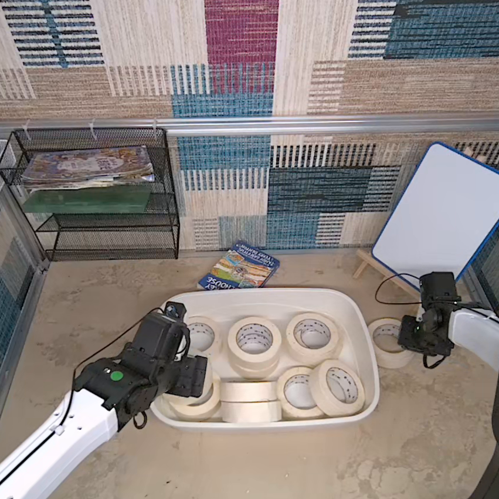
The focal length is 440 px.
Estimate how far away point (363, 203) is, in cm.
117.3
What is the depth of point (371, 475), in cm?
85.5
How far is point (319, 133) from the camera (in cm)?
101.9
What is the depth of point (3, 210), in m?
1.096
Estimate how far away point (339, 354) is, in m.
1.006
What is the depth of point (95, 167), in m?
0.860
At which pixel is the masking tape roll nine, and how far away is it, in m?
(295, 400), 0.943 m
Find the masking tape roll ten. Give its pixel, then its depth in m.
(336, 389), 0.959 m
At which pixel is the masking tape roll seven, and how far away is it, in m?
(246, 390), 0.882 m
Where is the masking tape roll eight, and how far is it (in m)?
(231, 410), 0.852 m
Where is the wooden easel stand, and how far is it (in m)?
(366, 258), 1.123 m
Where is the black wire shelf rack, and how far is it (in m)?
(92, 194), 1.025 m
